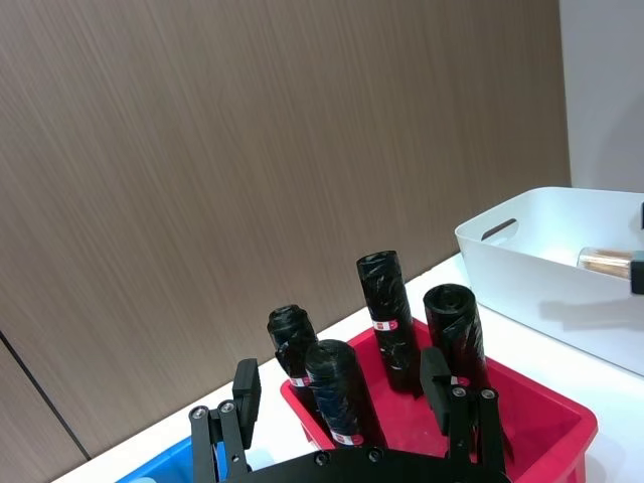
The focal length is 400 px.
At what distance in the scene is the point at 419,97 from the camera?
0.646 m

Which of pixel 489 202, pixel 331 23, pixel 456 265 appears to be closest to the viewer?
pixel 331 23

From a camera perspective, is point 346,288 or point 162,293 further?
point 346,288

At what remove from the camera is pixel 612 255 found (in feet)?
1.669

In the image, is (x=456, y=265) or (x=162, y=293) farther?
(x=456, y=265)

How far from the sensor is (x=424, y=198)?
69.0 cm

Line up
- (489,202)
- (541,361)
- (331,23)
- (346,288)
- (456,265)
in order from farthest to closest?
(489,202) > (456,265) > (346,288) > (331,23) > (541,361)

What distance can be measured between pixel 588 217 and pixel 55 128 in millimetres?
700

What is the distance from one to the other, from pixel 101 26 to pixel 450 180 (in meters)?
0.563

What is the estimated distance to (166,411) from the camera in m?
0.551

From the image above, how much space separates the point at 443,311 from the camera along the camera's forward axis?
1.026 ft

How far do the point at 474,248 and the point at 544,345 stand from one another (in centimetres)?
14.3

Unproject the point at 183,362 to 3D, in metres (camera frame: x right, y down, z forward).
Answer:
(-0.195, 0.176, 0.551)

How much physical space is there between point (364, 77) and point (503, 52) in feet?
0.982

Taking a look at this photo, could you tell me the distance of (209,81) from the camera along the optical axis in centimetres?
50.1

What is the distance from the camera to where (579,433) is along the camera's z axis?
0.285m

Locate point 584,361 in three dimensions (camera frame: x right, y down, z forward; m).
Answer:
(0.288, 0.139, 0.434)

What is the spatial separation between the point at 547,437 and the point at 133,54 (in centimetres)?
57.6

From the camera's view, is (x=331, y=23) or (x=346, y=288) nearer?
(x=331, y=23)

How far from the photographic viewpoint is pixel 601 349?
0.418 meters

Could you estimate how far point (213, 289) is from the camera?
552 millimetres

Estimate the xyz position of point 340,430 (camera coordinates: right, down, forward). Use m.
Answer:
(0.013, 0.152, 0.310)

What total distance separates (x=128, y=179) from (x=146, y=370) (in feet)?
0.837
